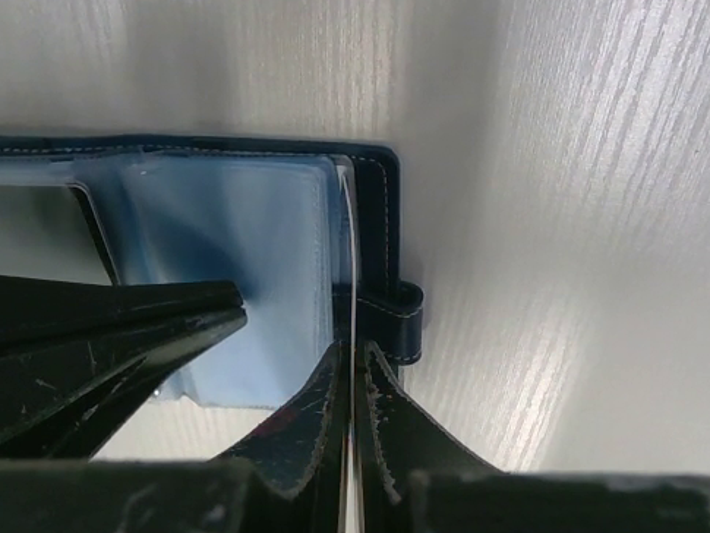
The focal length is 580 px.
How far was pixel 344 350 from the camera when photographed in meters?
0.134

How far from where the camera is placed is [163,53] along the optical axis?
14.8 centimetres

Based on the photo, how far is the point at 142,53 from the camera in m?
0.149

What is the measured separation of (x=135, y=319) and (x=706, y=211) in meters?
0.145

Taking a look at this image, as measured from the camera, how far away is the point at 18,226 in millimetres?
173

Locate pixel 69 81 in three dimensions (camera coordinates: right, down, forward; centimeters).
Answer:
(-7.8, -5.1, 15.9)

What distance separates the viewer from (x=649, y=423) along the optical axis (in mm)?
179

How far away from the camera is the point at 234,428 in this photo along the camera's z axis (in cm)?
23.1

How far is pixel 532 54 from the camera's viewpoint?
0.127 meters

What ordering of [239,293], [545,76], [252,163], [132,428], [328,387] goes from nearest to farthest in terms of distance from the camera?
[328,387] < [545,76] < [252,163] < [239,293] < [132,428]

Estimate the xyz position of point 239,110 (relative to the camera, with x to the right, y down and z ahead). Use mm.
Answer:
(-30, -41, 152)

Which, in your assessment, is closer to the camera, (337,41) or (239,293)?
(337,41)

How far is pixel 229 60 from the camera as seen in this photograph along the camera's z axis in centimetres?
14.5

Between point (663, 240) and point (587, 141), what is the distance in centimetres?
3.4

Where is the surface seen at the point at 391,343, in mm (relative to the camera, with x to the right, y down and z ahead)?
(11, 24, 175)

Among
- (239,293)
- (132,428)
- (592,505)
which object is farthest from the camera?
(132,428)

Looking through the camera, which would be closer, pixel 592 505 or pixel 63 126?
pixel 592 505

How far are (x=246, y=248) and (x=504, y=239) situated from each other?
0.074 m

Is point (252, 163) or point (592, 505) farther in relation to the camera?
point (252, 163)

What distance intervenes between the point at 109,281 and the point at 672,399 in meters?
0.177

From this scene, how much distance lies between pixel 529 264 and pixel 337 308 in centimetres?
5.8

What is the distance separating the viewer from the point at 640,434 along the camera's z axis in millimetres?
183
